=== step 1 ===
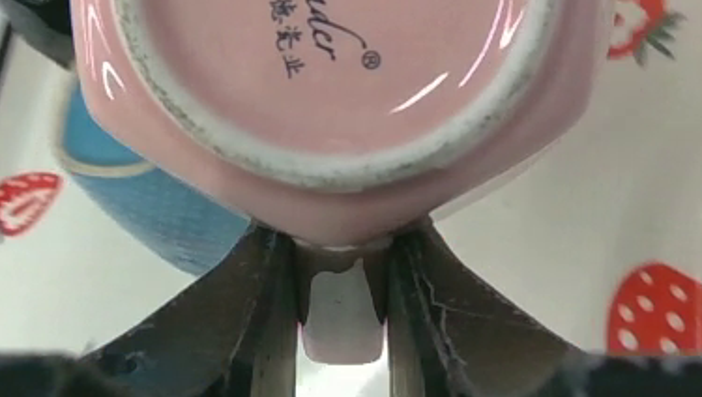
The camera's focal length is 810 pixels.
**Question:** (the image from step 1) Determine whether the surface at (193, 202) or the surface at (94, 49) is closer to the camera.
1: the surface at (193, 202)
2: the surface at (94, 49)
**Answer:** 2

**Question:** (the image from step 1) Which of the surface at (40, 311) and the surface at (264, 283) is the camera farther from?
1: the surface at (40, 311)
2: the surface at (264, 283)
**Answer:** 1

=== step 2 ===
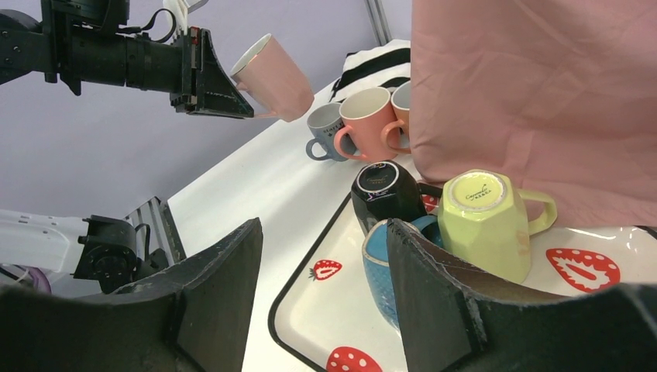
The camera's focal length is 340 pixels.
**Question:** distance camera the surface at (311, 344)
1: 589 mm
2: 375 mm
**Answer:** 2

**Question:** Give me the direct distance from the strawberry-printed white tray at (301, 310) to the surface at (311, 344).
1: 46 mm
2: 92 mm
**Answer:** 1

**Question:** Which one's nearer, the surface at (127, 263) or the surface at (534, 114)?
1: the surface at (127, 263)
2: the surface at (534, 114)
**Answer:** 2

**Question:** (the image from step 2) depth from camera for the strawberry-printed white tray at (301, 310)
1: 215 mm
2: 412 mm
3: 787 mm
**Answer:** 2

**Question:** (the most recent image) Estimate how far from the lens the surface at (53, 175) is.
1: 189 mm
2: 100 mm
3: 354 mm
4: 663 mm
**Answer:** 4

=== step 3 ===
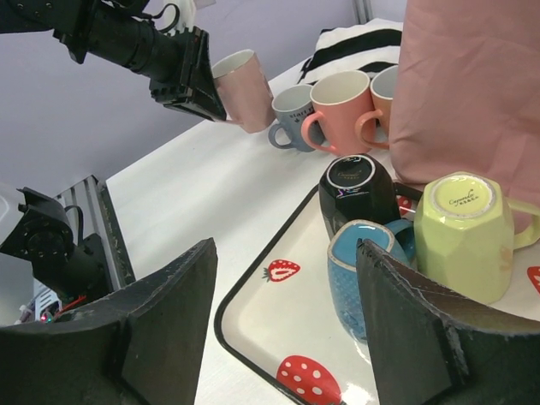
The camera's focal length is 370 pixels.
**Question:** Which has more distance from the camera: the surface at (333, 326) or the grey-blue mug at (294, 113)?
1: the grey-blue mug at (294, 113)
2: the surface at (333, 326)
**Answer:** 1

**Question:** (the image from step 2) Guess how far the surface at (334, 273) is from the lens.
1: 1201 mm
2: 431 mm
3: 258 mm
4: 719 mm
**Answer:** 2

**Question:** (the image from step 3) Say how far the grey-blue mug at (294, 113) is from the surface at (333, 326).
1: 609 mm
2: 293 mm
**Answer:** 2

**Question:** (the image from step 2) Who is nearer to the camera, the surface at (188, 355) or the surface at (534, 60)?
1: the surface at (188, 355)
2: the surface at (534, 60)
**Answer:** 1

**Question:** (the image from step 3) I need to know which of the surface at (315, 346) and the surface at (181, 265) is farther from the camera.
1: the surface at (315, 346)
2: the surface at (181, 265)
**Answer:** 1

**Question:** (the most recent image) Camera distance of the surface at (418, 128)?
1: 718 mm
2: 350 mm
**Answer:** 2

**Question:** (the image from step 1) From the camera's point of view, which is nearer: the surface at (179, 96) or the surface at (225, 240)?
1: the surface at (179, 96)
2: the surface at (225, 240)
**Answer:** 1

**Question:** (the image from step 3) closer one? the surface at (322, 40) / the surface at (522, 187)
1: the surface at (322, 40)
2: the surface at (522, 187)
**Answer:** 2

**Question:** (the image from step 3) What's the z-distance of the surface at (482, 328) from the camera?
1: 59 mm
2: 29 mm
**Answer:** 1

